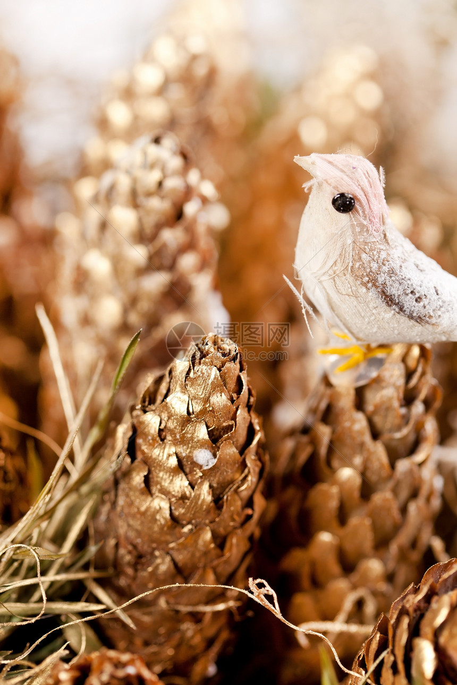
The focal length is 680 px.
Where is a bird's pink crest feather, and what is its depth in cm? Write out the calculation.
Location: (354, 184)
Endpoints: (314, 152), (388, 215)
Size in the image = √((388 - 314)² + (215 - 152)²) = 97 px
True size ≈ 2.2 cm
Distance from the camera = focal length · true size / size in the image = 680 · 2.2 / 97 = 15.4 cm
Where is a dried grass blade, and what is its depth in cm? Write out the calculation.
Location: (53, 477)
Endpoints: (0, 547), (100, 365)
Size in the image = √((100 - 0)² + (547 - 365)²) = 208 px
True size ≈ 4.9 cm
Distance from the camera = focal length · true size / size in the image = 680 · 4.9 / 208 = 16.0 cm
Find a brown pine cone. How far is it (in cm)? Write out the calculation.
Location: (132, 266)
Endpoints: (64, 431), (177, 139)
Size in the image = √((177 - 64)² + (431 - 139)²) = 313 px
True size ≈ 9.5 cm
Distance from the camera = focal length · true size / size in the image = 680 · 9.5 / 313 = 20.6 cm
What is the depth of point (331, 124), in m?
0.300
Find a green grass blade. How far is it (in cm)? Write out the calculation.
Location: (113, 392)
Endpoints: (86, 453), (140, 330)
Size in the image = √((140 - 86)² + (453 - 330)²) = 134 px
True size ≈ 3.4 cm
Distance from the camera = focal length · true size / size in the image = 680 · 3.4 / 134 = 17.3 cm
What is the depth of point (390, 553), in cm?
18.7
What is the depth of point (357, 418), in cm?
17.9
